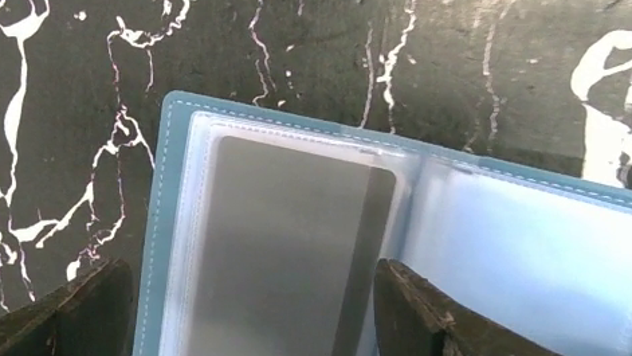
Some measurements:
Query: Which side of the image is free of the card holder at pixel (541, 243), left or right?
Result: left
Query: Is the card holder at pixel (541, 243) closer to the left or right edge of the photo?
Result: right
